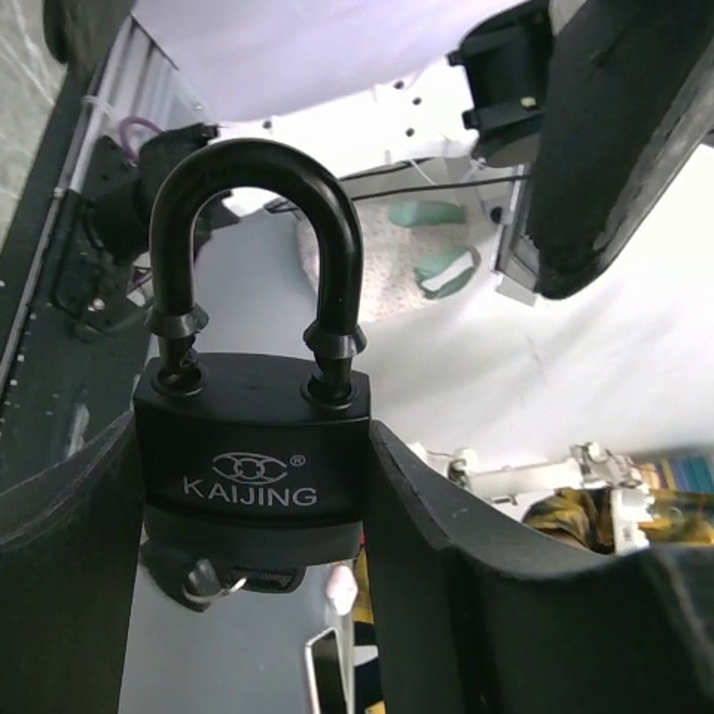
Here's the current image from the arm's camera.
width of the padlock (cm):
4.4
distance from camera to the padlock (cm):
12.5
